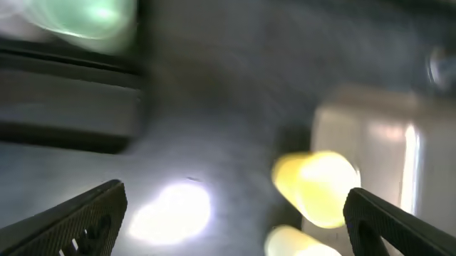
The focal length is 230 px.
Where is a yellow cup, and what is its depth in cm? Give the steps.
Position in the image: (315, 177)
Opposite edges: (296, 207), (344, 158)
Size in the image = sqrt((344 - 296)**2 + (207 - 158)**2) = 69 px
Actual size ~ 7.6 cm
Depth = focal length * actual size / size in the image = 230 * 7.6 / 69 = 25.3 cm
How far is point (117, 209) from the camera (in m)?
0.09
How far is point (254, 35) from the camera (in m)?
0.32
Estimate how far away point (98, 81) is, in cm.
26.9
